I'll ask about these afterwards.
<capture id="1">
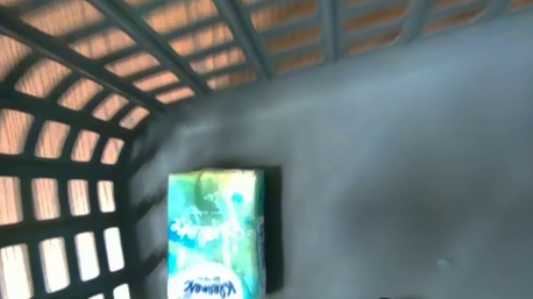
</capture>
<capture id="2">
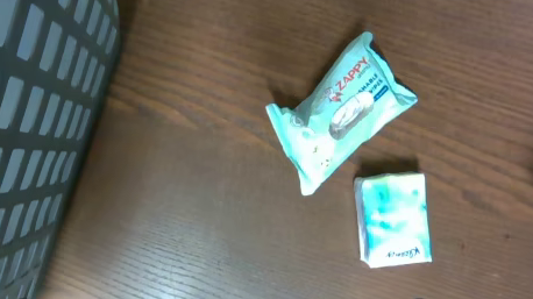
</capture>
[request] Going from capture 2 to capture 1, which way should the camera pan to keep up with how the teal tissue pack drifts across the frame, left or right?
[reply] Left
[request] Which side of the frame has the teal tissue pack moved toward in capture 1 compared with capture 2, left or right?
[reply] Left
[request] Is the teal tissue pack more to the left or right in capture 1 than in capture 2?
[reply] Left
